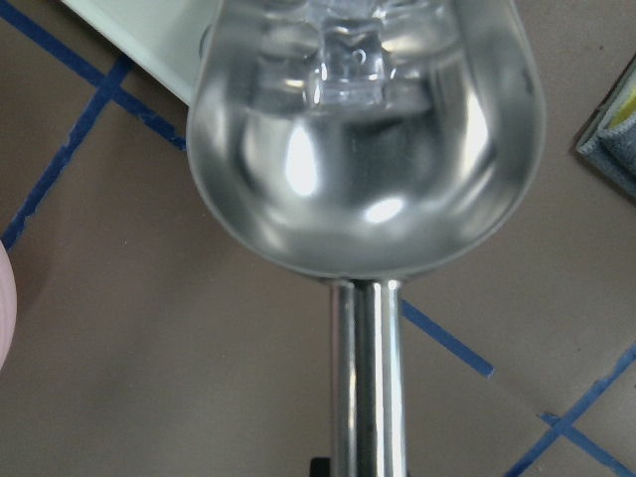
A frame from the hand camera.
**Question:** Depth check: which is nearer the camera, the spot at pixel (295, 141) or the spot at pixel (95, 258)? Use a full sentence.
**Answer:** Looking at the spot at pixel (295, 141) and the spot at pixel (95, 258), what sits nearer the lens is the spot at pixel (295, 141).

**Question:** How far does the camera sit from the spot at pixel (177, 295) (cm)? Use a full sentence.
**Answer:** Seen from the camera, the spot at pixel (177, 295) lies at a depth of 31.7 centimetres.

**Question:** Now find how far the spot at pixel (179, 320) is from the spot at pixel (464, 401). [cm] Use a full sentence.
**Answer:** The distance of the spot at pixel (464, 401) from the spot at pixel (179, 320) is about 21.4 centimetres.

